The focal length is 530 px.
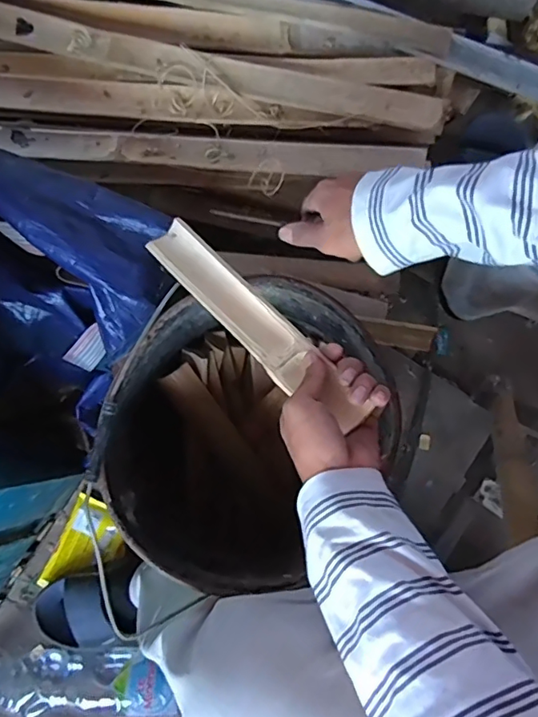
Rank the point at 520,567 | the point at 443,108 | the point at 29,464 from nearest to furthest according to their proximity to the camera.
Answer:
1. the point at 520,567
2. the point at 443,108
3. the point at 29,464

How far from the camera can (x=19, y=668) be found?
0.805 metres

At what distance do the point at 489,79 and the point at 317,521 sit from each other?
2.071ft

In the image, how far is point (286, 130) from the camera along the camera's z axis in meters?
0.700

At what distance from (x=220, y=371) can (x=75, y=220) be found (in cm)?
23.6

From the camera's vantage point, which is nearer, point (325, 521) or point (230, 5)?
point (325, 521)

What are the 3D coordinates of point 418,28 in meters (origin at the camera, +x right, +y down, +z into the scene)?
(0.197, -0.435, 0.682)

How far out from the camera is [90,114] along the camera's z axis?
28.26 inches

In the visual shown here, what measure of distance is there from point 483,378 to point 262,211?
1.511 feet

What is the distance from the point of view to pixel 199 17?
2.321 ft

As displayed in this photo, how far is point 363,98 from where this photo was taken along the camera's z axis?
2.241 feet

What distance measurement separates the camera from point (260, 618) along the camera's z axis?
40.0 cm

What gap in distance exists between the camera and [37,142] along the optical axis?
713mm

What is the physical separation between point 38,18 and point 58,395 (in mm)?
525

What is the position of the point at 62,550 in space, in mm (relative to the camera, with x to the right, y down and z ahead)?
(-318, 296, 830)

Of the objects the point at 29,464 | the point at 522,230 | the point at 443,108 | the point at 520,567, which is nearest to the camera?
the point at 522,230

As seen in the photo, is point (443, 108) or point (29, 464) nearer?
point (443, 108)

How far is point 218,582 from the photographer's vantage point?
1.627 ft

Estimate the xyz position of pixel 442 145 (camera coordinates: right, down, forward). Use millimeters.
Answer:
(263, -323, 789)

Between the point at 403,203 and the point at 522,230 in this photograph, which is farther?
the point at 403,203

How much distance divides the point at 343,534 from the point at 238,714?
0.135 metres

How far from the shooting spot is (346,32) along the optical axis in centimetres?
68.6

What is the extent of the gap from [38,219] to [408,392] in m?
0.604
